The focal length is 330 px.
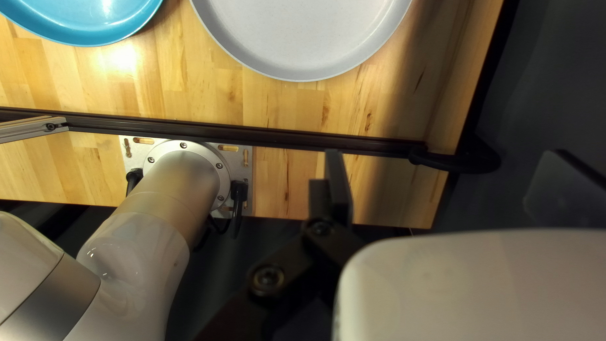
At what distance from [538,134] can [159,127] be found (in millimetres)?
476

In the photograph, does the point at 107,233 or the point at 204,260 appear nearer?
the point at 107,233

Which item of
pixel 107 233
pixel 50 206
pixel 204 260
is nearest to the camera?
pixel 107 233

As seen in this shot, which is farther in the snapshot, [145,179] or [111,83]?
[111,83]

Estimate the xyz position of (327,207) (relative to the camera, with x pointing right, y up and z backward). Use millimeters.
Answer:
(10, -14, -117)

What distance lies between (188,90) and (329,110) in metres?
0.18

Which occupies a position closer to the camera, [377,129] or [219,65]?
[219,65]

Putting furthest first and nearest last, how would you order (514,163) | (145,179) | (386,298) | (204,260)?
(204,260) > (514,163) > (145,179) > (386,298)

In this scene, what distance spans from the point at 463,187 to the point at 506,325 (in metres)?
0.52

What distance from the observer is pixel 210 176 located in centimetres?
44.6

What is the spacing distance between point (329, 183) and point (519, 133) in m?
0.41

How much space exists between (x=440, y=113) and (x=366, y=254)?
0.41 m

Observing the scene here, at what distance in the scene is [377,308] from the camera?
0.07 meters

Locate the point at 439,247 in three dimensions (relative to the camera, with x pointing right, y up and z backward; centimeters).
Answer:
(3.1, -1.8, -7.6)

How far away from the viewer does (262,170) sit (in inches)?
19.37

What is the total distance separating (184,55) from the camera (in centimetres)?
41.5

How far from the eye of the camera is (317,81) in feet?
1.40

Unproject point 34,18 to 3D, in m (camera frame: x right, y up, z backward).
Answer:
(-0.310, 0.175, -0.391)

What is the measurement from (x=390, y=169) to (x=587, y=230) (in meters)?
0.40

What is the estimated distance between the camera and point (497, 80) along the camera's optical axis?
0.46 metres

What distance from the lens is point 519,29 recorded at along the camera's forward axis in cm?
42.6

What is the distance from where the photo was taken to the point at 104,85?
0.44m

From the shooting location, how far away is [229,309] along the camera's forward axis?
0.09m
